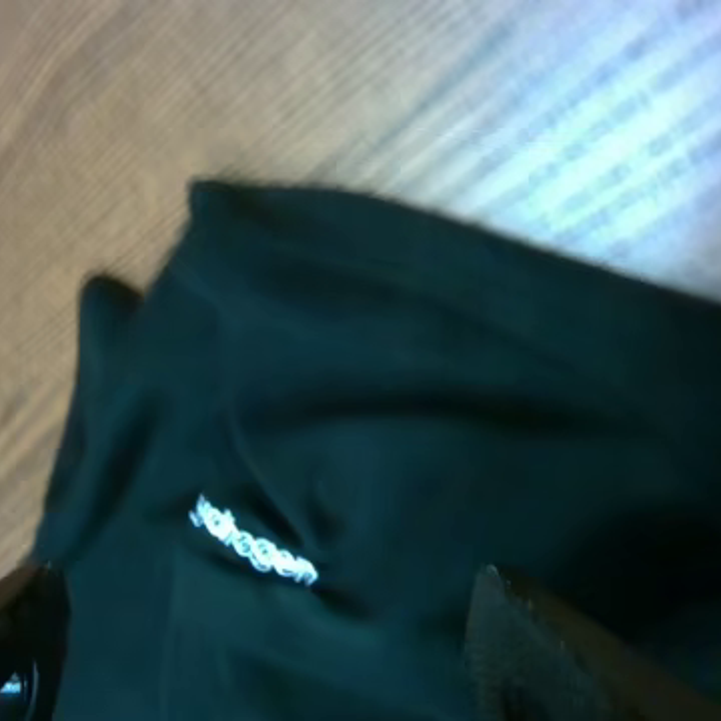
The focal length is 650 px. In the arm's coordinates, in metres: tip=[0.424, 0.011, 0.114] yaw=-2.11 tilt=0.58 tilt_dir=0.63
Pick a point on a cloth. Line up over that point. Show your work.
Cloth: at (435, 403)
Going straight down, the gripper lands at: (470, 407)
Error right in the picture: about -0.010 m
Error up in the picture: about 0.000 m
Picture right, in the arm's axes = (cos(yaw), sin(yaw)) = (cos(-2.11), sin(-2.11)) = (-0.513, -0.858)
Picture up, in the arm's axes = (-sin(yaw), cos(yaw)) = (0.858, -0.513)
Move = error right * picture right + error up * picture up = -0.010 * (-0.513, -0.858) + 0.000 * (0.858, -0.513) = (0.005, 0.009) m
New position = tip + move = (0.424, 0.011) + (0.005, 0.009) = (0.429, 0.020) m
Distance to move = sqrt(0.005^2 + 0.009^2) = 0.010 m
Lined up already (within 0.02 m)? 0.010 < 0.02, so yes
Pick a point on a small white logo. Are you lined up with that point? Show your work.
Small white logo: at (275, 559)
Going straight down, the gripper lands at: (470, 407)
Error right in the picture: about -0.060 m
Error up in the picture: about -0.063 m
Picture right, in the arm's axes = (cos(yaw), sin(yaw)) = (cos(-2.11), sin(-2.11)) = (-0.513, -0.858)
Picture up, in the arm's axes = (-sin(yaw), cos(yaw)) = (0.858, -0.513)
Move = error right * picture right + error up * picture up = -0.060 * (-0.513, -0.858) + (-0.063) * (0.858, -0.513) = (-0.023, 0.084) m
New position = tip + move = (0.424, 0.011) + (-0.023, 0.084) = (0.401, 0.095) m
Distance to move = sqrt((-0.023)^2 + 0.084^2) = 0.087 m
Lined up (within 0.02 m)? 0.087 >= 0.02, so no
